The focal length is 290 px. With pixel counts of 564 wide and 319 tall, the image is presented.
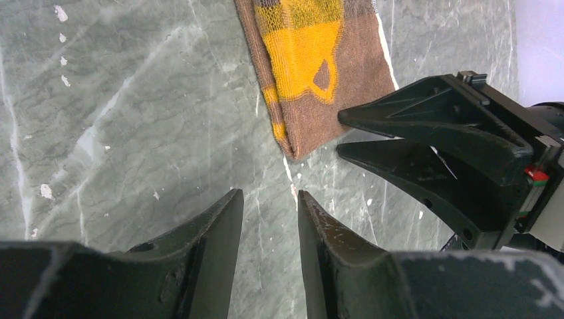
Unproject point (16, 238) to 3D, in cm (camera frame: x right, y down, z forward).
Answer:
(-11.7, 3.4, 12.6)

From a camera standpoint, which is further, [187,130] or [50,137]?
[187,130]

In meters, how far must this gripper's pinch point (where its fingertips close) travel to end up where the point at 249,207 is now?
0.053

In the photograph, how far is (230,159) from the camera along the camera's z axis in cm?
18.7

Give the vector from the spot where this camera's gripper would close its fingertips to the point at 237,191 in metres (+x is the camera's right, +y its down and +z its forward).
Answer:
(-0.015, -0.003, -0.010)

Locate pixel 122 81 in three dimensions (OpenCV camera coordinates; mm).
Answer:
(-82, -41, 148)

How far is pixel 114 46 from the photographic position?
0.145 m

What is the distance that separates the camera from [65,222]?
0.136 meters

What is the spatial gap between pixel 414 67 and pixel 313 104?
181 mm

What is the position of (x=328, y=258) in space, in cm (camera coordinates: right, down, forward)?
(1.1, 2.2, 6.6)

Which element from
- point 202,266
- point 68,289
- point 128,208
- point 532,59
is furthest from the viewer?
point 532,59

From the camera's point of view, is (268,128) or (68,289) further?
(268,128)

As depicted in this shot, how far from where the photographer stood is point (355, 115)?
0.217 m

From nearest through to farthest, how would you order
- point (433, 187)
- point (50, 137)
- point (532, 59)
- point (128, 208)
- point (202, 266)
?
point (202, 266) → point (50, 137) → point (128, 208) → point (433, 187) → point (532, 59)

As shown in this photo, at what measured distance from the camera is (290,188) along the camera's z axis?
21.9cm

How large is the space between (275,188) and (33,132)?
139 mm

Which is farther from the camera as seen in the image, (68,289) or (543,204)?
(543,204)

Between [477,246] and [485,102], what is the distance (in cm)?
8.9

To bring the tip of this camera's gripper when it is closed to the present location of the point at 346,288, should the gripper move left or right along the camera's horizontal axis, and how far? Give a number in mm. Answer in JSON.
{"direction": "right", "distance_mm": 17}

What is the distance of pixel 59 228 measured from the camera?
13.5 cm

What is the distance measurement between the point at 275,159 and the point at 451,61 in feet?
1.023

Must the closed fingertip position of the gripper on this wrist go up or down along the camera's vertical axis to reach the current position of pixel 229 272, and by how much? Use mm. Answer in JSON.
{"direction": "down", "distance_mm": 28}

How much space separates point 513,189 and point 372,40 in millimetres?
153

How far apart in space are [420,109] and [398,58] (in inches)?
4.89

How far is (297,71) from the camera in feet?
0.632

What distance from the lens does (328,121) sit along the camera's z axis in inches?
8.74

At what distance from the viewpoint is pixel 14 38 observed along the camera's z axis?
4.82 inches
